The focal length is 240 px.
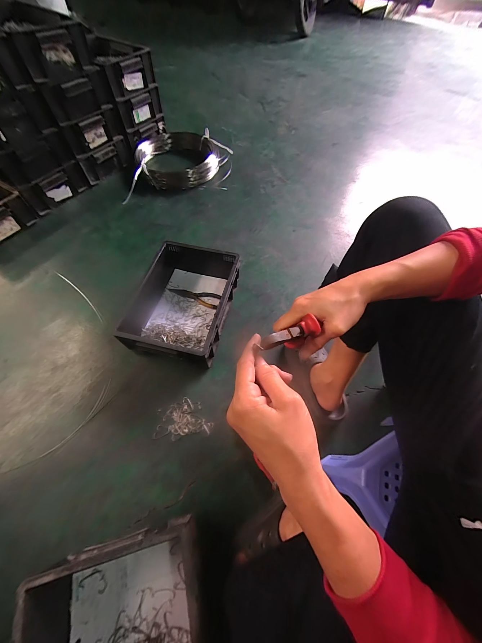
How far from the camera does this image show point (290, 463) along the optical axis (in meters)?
0.18

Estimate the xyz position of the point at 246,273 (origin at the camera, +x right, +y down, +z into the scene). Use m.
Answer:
(0.020, -0.166, 0.808)

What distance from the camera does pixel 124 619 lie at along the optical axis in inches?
16.30

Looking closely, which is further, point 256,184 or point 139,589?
point 256,184

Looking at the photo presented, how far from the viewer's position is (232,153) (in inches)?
45.43

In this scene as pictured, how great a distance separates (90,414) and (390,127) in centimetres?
196.7

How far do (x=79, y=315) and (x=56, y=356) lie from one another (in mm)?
137

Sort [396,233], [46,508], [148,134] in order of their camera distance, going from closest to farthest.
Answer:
[396,233] → [46,508] → [148,134]

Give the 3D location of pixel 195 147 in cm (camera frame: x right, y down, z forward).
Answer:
(-22.4, -86.3, 117.3)

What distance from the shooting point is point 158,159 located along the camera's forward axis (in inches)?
45.66

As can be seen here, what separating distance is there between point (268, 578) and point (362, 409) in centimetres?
39.7

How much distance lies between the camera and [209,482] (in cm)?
50.9

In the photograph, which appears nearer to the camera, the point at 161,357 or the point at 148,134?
the point at 161,357

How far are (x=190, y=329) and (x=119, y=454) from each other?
13.71 inches

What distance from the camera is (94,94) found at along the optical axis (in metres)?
0.90

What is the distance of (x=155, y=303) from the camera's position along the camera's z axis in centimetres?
74.3

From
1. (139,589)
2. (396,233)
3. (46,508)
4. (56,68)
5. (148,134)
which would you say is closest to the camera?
(396,233)

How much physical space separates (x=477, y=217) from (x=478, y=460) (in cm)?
190.3

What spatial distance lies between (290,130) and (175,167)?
0.71m

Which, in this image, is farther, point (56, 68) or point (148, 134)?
point (148, 134)

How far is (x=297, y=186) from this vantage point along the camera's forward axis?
1070 millimetres

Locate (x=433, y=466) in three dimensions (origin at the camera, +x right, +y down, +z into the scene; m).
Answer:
(0.252, 0.190, 0.309)

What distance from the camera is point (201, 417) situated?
576 mm
